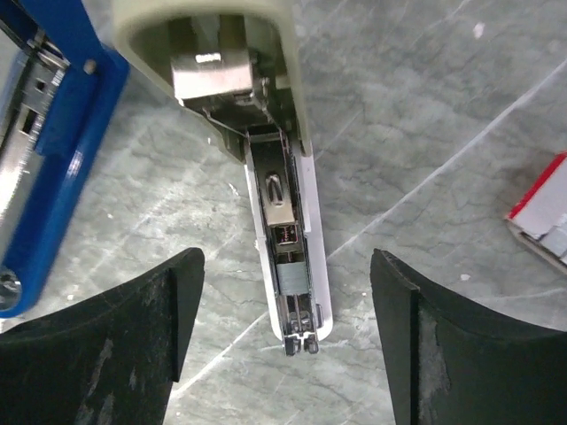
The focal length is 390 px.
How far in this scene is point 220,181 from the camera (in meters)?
0.18

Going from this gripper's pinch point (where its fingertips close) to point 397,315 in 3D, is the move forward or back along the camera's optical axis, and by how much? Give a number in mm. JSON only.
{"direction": "back", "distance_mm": 45}

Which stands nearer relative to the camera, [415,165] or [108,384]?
[108,384]

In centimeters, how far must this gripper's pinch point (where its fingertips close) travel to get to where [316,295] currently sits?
4.0

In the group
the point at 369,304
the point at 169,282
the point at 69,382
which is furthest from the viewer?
the point at 369,304

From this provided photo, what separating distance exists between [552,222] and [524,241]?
0.02 metres

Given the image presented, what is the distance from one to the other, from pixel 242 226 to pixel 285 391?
0.10 meters

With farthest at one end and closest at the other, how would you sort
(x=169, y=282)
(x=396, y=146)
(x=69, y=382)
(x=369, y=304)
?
(x=369, y=304) → (x=396, y=146) → (x=169, y=282) → (x=69, y=382)

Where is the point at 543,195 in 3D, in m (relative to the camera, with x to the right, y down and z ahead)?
(0.104, -0.007, 0.148)

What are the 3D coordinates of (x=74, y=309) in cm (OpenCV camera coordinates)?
(-4.9, 2.3, 9.2)

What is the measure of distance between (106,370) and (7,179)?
124 mm

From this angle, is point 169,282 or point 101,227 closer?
point 169,282

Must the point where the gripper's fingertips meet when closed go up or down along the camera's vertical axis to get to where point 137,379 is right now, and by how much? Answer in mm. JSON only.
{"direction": "down", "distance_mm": 22}

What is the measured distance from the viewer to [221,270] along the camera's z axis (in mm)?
193

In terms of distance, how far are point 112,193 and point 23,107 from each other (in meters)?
0.05

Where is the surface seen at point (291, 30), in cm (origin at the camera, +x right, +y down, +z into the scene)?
(0.1, -3.1, 6.4)

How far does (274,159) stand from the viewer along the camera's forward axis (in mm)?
129

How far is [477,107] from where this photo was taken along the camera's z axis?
0.517ft

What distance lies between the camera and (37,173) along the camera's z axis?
6.65 inches

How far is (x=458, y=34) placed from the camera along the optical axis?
151mm

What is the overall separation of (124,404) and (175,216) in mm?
111

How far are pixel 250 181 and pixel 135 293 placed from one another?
0.08 m

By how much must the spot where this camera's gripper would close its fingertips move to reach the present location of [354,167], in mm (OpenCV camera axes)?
(31, -38, 22)

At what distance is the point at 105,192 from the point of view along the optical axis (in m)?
0.19

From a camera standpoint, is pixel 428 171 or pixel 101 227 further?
pixel 101 227

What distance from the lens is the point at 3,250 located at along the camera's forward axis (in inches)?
7.07

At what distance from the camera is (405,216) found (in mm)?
174
